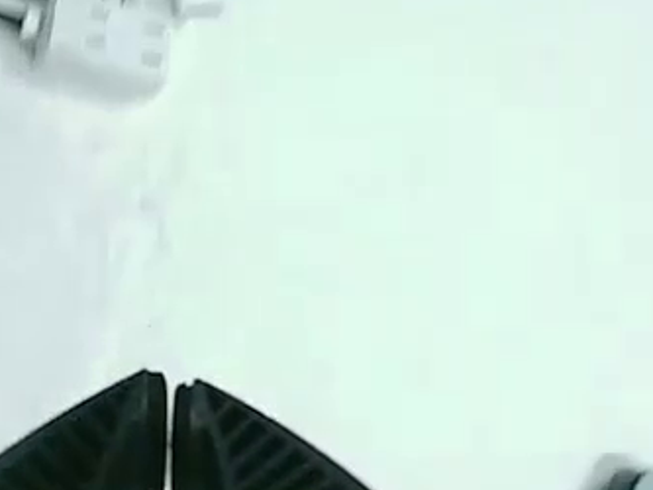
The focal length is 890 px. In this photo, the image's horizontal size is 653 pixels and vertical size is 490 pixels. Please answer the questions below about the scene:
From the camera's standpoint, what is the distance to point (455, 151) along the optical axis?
42.8 cm

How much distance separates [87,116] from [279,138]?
0.278 ft

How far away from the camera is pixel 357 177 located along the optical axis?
1.299ft

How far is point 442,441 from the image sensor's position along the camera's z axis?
0.39 metres

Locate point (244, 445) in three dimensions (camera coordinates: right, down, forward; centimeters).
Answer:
(-1.0, 2.5, 11.1)

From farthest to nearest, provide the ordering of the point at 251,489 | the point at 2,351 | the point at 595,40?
the point at 595,40
the point at 2,351
the point at 251,489

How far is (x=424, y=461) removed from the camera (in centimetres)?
38.5

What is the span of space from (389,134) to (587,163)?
0.12 metres

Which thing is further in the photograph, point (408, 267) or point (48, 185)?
point (408, 267)

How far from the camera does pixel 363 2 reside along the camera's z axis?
0.42 meters

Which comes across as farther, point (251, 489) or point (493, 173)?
point (493, 173)

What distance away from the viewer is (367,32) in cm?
41.4

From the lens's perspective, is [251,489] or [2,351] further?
[2,351]

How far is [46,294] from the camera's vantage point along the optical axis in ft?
1.02

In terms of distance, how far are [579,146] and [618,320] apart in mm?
89

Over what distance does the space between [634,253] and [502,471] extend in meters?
0.14

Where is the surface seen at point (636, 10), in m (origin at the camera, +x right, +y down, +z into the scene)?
(0.165, -0.127, 0.513)

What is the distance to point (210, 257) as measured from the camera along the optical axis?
350 millimetres

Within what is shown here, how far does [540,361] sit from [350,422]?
10.7 centimetres

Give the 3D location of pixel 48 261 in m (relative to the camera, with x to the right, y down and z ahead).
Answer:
(-0.101, 0.006, 0.314)

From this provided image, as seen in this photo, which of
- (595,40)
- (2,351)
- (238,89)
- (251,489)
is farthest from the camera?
(595,40)

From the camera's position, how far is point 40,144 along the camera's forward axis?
32.1 centimetres

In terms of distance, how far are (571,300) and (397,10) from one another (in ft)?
0.53
